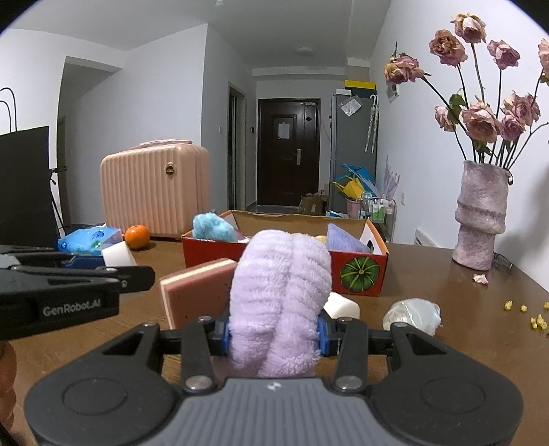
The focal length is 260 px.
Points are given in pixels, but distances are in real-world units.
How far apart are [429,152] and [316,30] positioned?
8.262 feet

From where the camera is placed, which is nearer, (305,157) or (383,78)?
(383,78)

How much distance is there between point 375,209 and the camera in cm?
182.6

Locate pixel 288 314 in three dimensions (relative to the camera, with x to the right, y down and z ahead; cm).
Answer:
(0.6, 2.9, 10.7)

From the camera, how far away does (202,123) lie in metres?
2.567

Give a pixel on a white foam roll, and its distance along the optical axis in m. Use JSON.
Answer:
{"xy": [342, 305], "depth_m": 0.247}

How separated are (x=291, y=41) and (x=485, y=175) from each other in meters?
3.640

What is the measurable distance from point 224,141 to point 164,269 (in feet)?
10.692

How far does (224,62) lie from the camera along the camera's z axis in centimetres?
277.0

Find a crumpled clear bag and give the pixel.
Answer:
(411, 314)

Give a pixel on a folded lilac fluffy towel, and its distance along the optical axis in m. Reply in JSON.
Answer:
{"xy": [279, 291], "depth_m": 0.113}

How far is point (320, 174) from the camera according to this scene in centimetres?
462.2

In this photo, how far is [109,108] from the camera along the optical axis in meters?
2.618

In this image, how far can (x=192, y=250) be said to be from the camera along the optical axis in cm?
40.4

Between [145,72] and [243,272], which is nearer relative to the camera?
[243,272]

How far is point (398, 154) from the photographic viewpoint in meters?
1.820

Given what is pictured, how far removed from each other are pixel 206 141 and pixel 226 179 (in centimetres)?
82.7

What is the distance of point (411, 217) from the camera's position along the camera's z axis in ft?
4.956

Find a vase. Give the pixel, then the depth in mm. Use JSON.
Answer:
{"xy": [480, 226], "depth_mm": 414}

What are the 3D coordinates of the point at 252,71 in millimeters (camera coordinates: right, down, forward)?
(-414, -3240, 3864)

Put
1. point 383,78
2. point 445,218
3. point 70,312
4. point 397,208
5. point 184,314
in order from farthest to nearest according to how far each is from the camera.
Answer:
point 383,78 → point 397,208 → point 445,218 → point 184,314 → point 70,312
